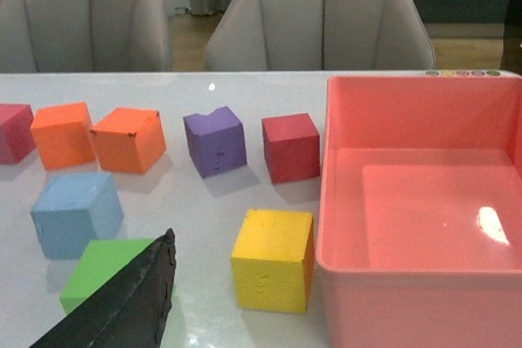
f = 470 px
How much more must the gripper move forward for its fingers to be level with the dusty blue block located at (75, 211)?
26.2 cm.
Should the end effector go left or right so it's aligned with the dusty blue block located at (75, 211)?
Left.
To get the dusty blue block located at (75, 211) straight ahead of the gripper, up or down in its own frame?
Down.
